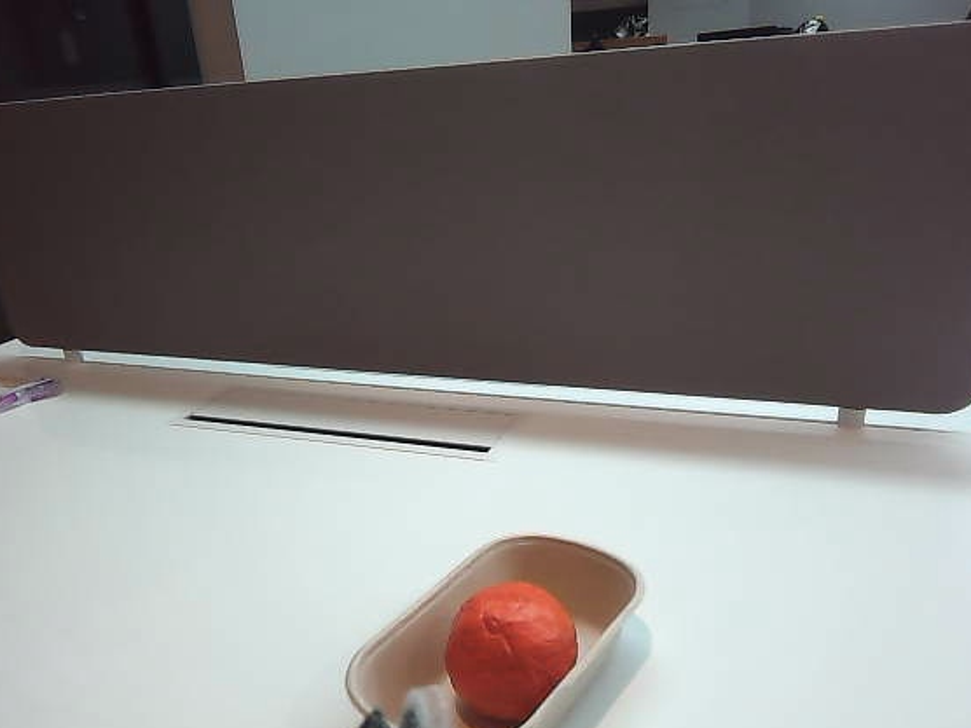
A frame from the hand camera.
the orange at pixel 510,645 grip opening: 0.064 m
range the beige paper lunchbox at pixel 589,580 to the orange at pixel 510,645: 0.116 m
farther object (the beige paper lunchbox at pixel 589,580 | the orange at pixel 510,645): the beige paper lunchbox
